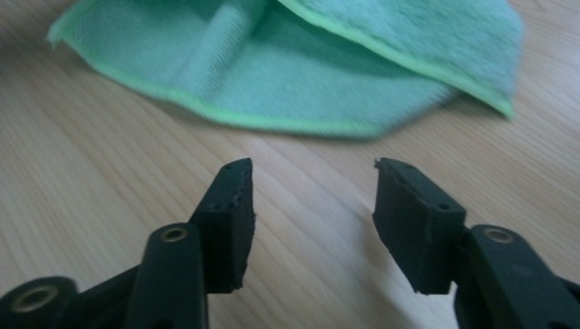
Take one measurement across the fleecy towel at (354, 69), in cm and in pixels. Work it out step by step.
Real span ≈ 22.5 cm
Edge pixels: (96, 69), (516, 69)
Apparent span = 516 − 96 = 420 px
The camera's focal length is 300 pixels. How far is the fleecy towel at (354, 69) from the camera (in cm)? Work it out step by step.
Distance = focal length × real span / apparent span = 300 × 22.5 / 420 = 16.1 cm
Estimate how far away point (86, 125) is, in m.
0.16
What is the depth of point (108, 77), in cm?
17.4
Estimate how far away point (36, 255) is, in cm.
12.9
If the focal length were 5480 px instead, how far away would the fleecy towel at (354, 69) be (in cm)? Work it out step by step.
Distance = focal length × real span / apparent span = 5480 × 22.5 / 420 = 293.6 cm
